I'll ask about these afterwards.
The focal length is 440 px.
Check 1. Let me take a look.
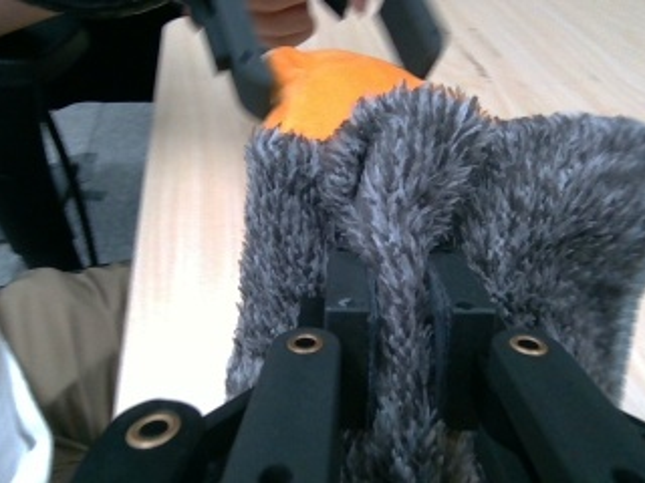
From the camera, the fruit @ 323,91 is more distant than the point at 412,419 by 3 in.
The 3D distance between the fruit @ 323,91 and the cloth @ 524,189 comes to 3 in.
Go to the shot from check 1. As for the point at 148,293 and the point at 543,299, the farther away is the point at 148,293.
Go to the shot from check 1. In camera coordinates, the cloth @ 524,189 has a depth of 3 in.
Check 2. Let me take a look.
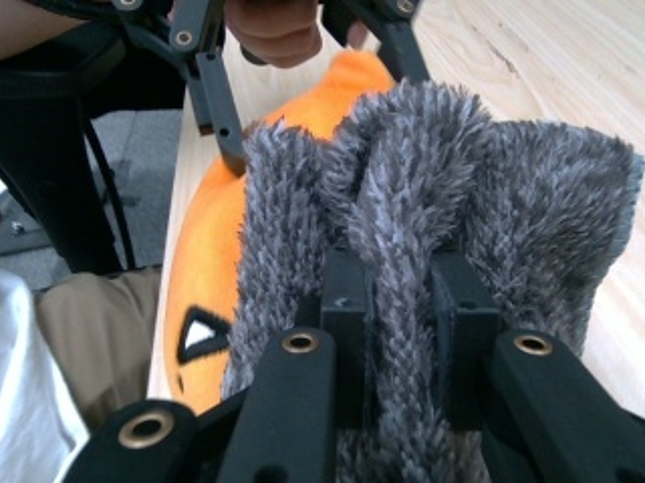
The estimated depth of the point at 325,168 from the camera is 3 in.
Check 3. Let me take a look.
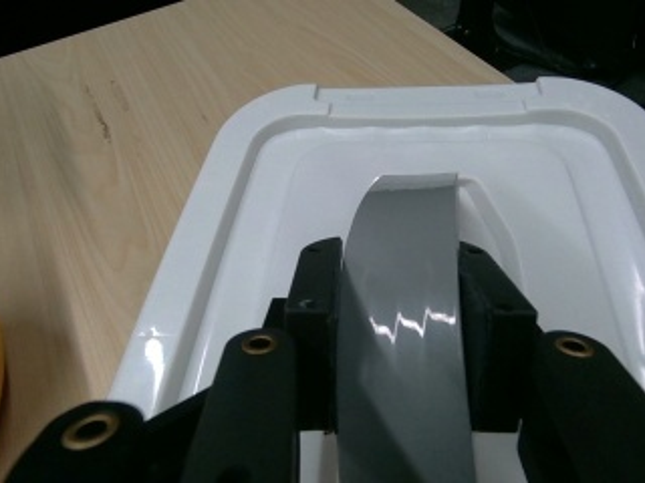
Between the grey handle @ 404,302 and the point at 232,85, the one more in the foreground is the grey handle @ 404,302.
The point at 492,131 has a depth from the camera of 7 in.
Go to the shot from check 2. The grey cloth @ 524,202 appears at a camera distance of 3 in.
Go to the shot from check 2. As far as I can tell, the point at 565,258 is 3 in from the camera.
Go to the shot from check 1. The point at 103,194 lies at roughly 53 in from the camera.
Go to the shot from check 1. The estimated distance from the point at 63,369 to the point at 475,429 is 12 in.
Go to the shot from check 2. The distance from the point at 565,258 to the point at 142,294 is 13 in.
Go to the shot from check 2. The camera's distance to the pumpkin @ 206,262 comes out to 5 in.
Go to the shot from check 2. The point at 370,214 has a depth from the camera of 3 in.
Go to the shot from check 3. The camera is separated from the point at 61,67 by 18 in.
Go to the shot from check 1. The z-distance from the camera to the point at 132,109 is 65 in.
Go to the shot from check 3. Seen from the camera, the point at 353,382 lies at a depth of 3 in.
